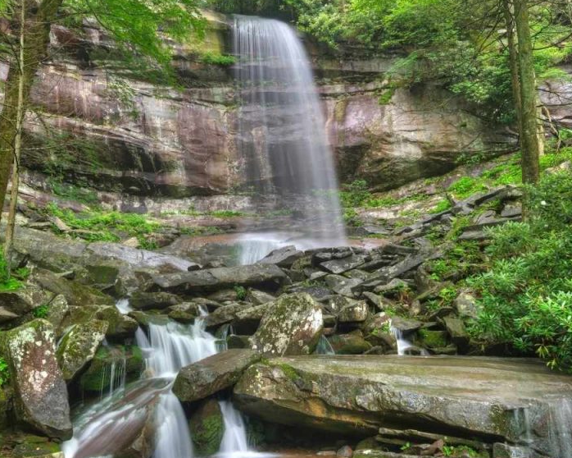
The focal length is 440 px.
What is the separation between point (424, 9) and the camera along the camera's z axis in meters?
19.3

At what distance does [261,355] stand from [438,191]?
1593 cm

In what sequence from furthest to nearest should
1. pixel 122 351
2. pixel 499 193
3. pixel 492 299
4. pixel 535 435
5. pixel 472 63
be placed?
pixel 472 63 > pixel 499 193 > pixel 122 351 > pixel 492 299 > pixel 535 435

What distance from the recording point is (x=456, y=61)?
68.7 ft

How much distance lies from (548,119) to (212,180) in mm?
14876

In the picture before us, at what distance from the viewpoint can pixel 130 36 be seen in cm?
975

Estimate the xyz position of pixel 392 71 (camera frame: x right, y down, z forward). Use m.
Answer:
(5.13, -7.60, 21.87)

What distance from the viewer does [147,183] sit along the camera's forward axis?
70.5 feet

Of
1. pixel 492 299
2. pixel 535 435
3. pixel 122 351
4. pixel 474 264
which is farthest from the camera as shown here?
pixel 474 264

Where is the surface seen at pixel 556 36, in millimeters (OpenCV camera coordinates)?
(11532, -8207, 19544)

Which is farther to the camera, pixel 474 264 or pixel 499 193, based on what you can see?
pixel 499 193

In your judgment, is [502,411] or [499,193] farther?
[499,193]

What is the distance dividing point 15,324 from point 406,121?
66.1ft

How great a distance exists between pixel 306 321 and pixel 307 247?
8875 millimetres

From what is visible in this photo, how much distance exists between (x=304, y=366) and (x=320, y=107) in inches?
810

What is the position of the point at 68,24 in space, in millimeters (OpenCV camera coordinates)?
(-5412, -5078, 11001)

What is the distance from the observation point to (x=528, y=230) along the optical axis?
6.81 metres

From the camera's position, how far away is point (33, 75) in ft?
29.6

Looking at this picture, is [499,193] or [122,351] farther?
[499,193]

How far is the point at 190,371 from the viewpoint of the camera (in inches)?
244

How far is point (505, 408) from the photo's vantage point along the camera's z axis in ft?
16.3

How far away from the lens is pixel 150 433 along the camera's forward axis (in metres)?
5.55

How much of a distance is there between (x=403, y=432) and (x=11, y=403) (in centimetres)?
474
